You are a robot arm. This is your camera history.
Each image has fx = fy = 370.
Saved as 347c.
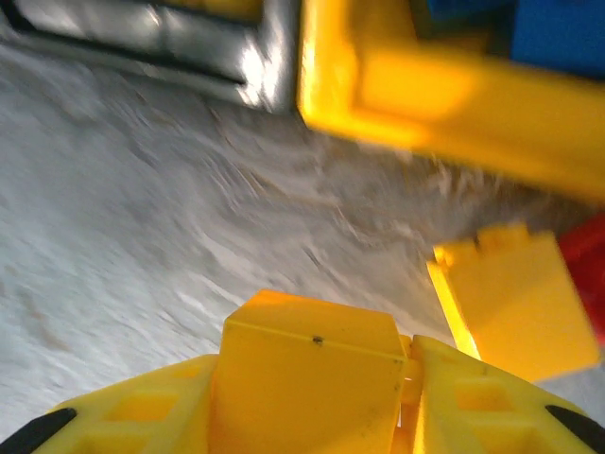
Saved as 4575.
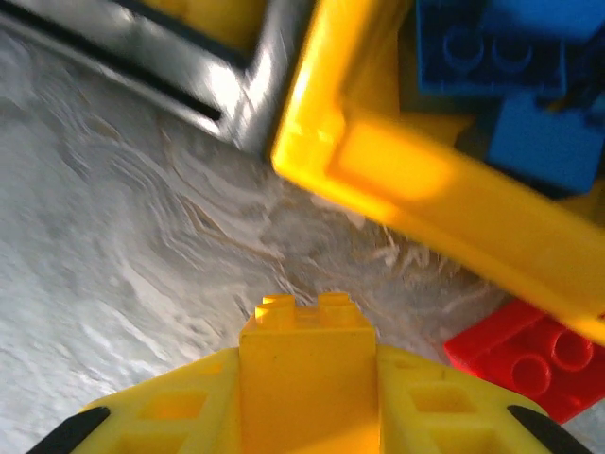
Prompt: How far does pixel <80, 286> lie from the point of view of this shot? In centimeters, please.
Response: That's 13.4 cm.

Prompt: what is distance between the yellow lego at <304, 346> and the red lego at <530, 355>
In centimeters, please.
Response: Roughly 7.8 cm.

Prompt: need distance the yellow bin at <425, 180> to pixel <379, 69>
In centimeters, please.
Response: 6.2 cm or so.

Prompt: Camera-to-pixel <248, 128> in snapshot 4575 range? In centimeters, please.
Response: The camera is 9.9 cm from pixel <248, 128> in snapshot 4575.

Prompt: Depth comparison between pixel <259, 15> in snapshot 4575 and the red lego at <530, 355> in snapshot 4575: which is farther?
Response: Looks like pixel <259, 15> in snapshot 4575.

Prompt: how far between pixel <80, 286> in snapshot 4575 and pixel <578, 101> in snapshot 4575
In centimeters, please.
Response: Around 18.0 cm, point to point.

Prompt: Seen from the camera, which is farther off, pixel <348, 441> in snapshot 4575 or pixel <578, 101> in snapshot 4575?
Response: Pixel <578, 101> in snapshot 4575 is the farther one.

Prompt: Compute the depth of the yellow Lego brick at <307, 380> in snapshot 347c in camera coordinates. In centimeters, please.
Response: That's 7.1 cm.

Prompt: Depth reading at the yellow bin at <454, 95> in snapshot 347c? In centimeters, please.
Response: That's 9.9 cm.

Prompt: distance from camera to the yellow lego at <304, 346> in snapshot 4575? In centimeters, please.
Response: About 8.2 cm.

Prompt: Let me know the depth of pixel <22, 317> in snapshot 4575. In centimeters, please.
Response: Pixel <22, 317> in snapshot 4575 sits about 13.3 cm away.

